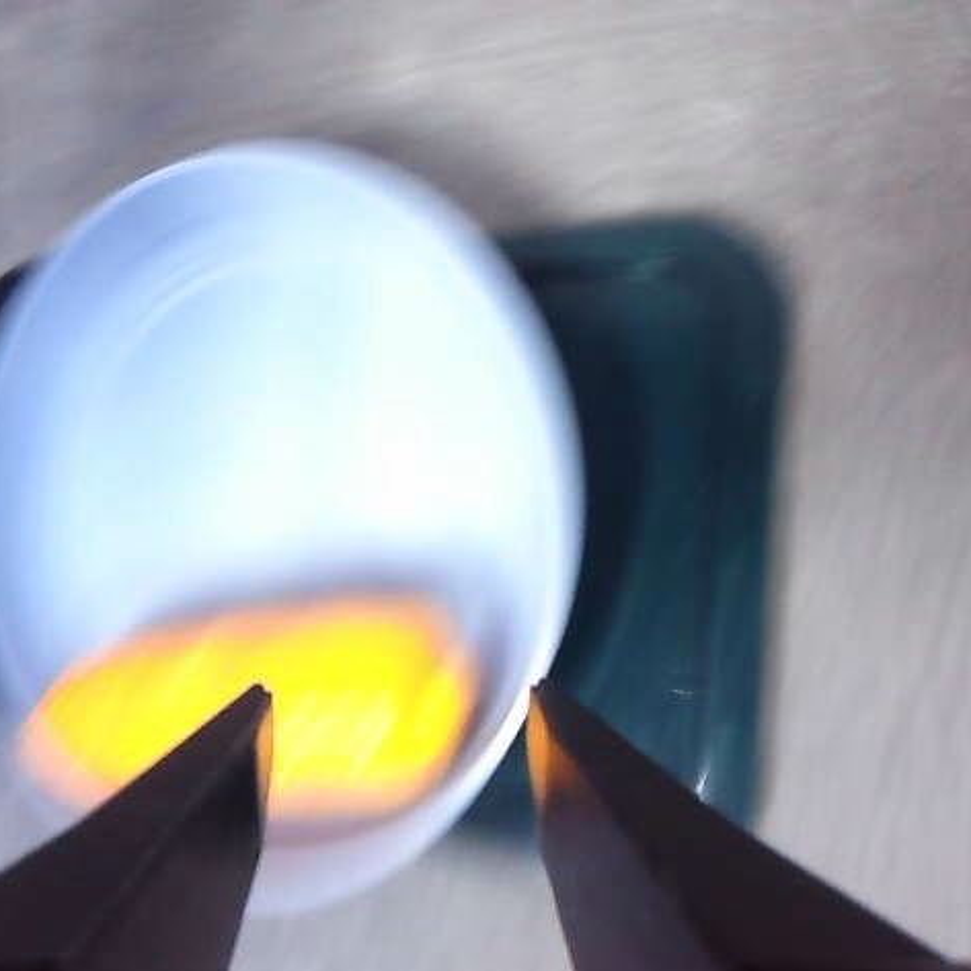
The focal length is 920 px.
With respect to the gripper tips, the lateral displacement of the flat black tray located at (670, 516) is 6 cm right.
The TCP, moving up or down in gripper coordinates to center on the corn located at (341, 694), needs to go 5 cm down.
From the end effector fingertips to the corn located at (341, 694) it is 9 cm.
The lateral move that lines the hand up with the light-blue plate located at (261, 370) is 4 cm left.
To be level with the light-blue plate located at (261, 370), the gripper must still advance 17 cm.
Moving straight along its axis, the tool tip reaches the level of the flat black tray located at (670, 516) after 10 cm.
